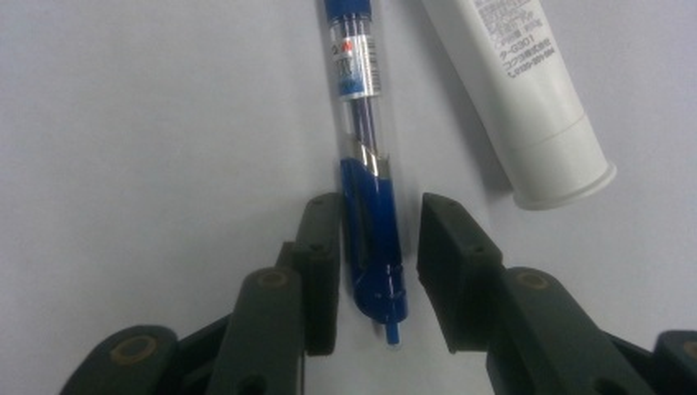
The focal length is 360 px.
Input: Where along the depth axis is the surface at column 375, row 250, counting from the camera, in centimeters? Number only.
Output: 9
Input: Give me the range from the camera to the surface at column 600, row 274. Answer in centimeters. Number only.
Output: 13
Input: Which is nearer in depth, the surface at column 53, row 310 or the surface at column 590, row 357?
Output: surface at column 590, row 357
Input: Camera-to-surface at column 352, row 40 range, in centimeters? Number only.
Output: 9
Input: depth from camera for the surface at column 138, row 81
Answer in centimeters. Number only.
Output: 9
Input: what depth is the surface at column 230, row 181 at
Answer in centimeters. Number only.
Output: 10
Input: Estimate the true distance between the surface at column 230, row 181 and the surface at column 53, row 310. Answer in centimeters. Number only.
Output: 6
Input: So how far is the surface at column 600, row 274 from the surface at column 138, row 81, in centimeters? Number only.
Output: 16
